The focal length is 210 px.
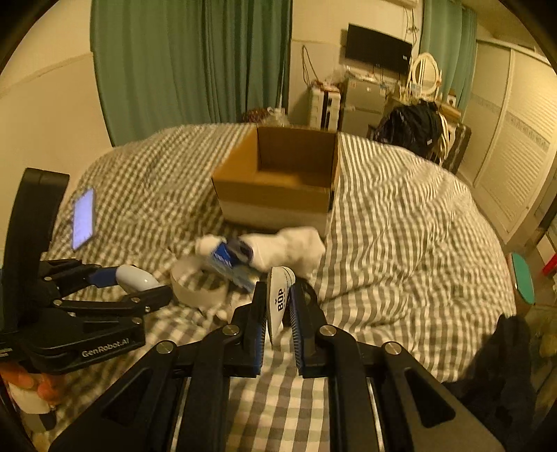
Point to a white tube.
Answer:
(279, 299)

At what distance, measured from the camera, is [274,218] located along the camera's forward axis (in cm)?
33.1

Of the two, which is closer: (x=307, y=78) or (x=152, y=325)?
(x=152, y=325)

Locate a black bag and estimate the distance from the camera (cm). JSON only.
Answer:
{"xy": [414, 129], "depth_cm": 106.6}

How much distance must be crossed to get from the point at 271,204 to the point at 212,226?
0.444ft

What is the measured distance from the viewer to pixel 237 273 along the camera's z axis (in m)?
0.263

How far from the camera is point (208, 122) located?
2179mm

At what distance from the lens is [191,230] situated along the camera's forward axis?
0.376 metres

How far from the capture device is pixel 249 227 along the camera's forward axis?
37.3 centimetres

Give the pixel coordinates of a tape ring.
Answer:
(198, 289)

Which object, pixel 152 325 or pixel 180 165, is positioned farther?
pixel 180 165

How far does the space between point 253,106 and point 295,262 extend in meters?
2.469

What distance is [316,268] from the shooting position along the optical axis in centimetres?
33.1

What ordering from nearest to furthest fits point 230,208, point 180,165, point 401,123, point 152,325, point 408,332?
point 152,325, point 408,332, point 230,208, point 180,165, point 401,123

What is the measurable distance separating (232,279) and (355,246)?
0.680 ft

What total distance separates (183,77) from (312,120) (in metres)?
1.266

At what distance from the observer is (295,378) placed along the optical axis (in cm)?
14.9

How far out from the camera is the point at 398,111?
3.621 ft

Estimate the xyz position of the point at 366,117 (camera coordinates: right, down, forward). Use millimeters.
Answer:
(857, -1126, 1743)

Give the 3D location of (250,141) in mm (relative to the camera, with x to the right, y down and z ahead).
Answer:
(-58, -195, 424)
